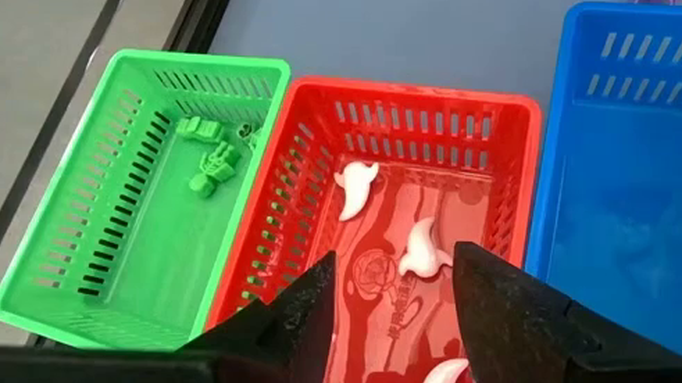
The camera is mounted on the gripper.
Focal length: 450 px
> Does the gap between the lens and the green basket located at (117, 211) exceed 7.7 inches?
yes
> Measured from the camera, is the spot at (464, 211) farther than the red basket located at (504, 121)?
yes
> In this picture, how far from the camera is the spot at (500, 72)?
I'd say 0.251 meters.
